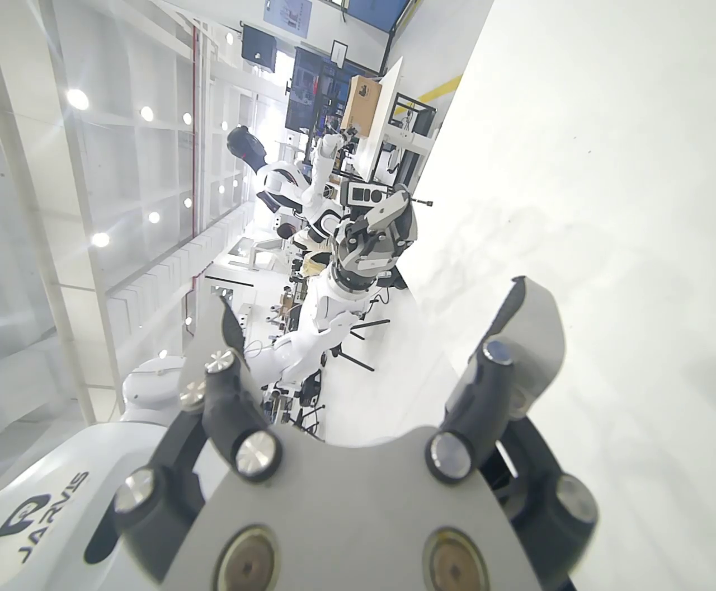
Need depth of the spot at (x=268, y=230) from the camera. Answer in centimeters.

About 532.9 cm.

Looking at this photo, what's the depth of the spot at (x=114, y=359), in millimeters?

It's about 3067 mm away.

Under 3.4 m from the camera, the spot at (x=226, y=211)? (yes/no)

No

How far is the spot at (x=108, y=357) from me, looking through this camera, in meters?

It's 2.993 m away.

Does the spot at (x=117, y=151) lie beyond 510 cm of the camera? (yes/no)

No

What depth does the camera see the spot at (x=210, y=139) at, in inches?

The spot at (x=210, y=139) sits about 174.9 in away.

